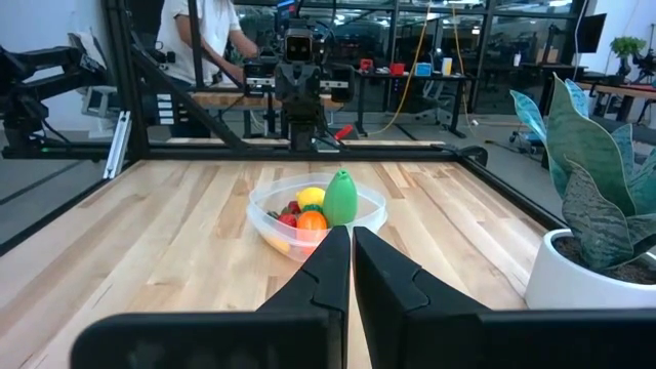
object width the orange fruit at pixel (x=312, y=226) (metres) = 0.035
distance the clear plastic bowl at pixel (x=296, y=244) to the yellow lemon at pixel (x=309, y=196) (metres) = 0.083
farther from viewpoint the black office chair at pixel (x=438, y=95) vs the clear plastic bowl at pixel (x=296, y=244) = black office chair
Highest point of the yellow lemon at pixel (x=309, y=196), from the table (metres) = 0.058
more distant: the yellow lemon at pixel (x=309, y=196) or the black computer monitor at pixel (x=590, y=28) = black computer monitor
